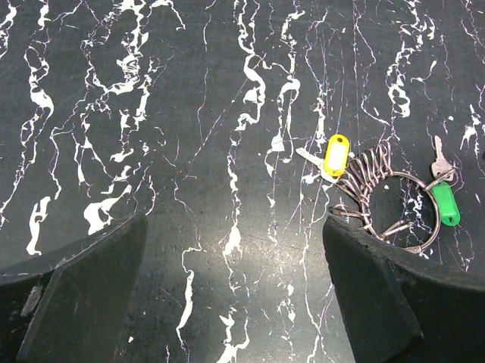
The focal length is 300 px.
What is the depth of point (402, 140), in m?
0.324
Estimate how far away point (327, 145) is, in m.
0.314
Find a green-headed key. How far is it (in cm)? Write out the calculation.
Location: (445, 205)
Opposite edges: (439, 183), (453, 226)
Size in pixels = √((453 − 439)² + (226 − 183)²) = 45 px
Actual size ≈ 4.6 cm
Distance from the camera = focal length × actual size / size in pixels = 300 × 4.6 / 45 = 30.7 cm
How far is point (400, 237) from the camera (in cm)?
29.2
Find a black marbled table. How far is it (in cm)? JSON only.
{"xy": [152, 113], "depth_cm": 30.6}
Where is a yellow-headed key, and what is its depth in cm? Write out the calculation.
Location: (335, 155)
Opposite edges: (325, 153), (347, 159)
Size in pixels = √((347 − 325)² + (159 − 153)²) = 23 px
Actual size ≈ 2.3 cm
Distance from the camera = focal length × actual size / size in pixels = 300 × 2.3 / 23 = 30.0 cm
